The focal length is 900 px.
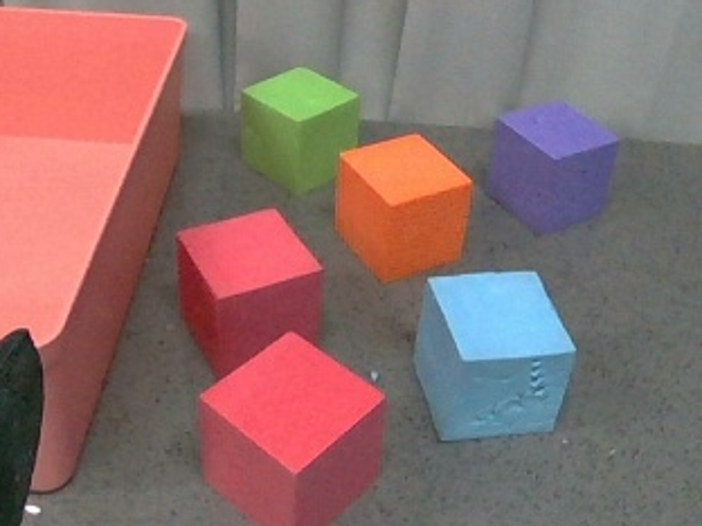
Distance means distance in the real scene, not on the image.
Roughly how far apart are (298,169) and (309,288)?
163 mm

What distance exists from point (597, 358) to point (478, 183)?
188 mm

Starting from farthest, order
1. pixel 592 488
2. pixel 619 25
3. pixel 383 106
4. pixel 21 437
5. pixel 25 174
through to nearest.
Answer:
1. pixel 383 106
2. pixel 619 25
3. pixel 25 174
4. pixel 592 488
5. pixel 21 437

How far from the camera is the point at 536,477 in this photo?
1.457 feet

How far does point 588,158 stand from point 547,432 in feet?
0.674

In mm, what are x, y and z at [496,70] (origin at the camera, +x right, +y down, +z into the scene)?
(112, -149, 690)

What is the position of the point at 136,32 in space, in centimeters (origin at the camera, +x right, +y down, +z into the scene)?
(-14.9, -16.0, 60.8)

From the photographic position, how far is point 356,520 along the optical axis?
0.417m

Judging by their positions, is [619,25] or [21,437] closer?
[21,437]

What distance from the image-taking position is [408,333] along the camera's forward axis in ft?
1.711

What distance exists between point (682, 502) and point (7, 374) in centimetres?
41.2

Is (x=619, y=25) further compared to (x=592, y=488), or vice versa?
(x=619, y=25)

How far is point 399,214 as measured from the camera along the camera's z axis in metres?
0.526

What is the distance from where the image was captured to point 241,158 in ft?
2.169

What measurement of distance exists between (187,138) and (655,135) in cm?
37.2

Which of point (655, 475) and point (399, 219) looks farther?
point (399, 219)

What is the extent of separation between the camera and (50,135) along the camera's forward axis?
65.8cm

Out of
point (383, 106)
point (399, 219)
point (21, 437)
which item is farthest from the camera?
point (383, 106)

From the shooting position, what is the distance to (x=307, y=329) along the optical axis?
48.8 cm

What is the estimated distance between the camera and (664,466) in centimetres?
45.6

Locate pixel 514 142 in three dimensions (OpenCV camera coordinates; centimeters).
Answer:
(11.0, -8.2, 60.6)

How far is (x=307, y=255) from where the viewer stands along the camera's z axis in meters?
0.475

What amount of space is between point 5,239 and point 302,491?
29.3cm
